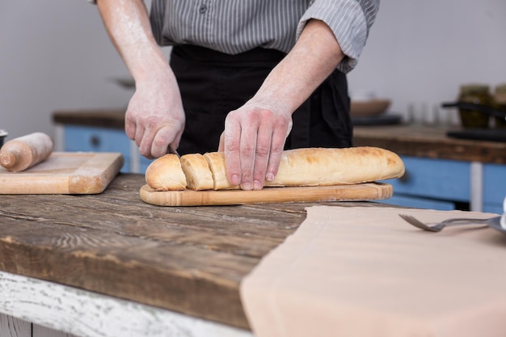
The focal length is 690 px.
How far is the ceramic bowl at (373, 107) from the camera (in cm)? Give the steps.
Opposite edges: (350, 109), (390, 105)
Physical span ~ 16.3 cm
Apparent span = sqrt((390 - 350)**2 + (109 - 105)**2) = 40 px
Distance from the camera = focal length * physical span / apparent span = 690 * 16.3 / 40 = 281.2 cm
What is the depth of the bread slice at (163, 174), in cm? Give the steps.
Opposite edges: (145, 177), (185, 177)
Physical span ~ 7.1 cm
Apparent span = 185 - 145 = 40 px
Distance from the camera = focal length * physical span / apparent span = 690 * 7.1 / 40 = 122.5 cm
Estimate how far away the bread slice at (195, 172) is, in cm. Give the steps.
Opposite edges: (191, 153), (202, 190)
Physical span ~ 6.7 cm
Apparent span = sqrt((202 - 191)**2 + (190 - 153)**2) = 39 px
Distance from the camera = focal length * physical span / apparent span = 690 * 6.7 / 39 = 118.5 cm
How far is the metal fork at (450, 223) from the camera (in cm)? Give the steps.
Opposite edges: (401, 217), (488, 222)
Physical span ~ 11.9 cm
Apparent span = sqrt((488 - 401)**2 + (222 - 217)**2) = 87 px
Distance from the camera = focal length * physical span / apparent span = 690 * 11.9 / 87 = 94.4 cm
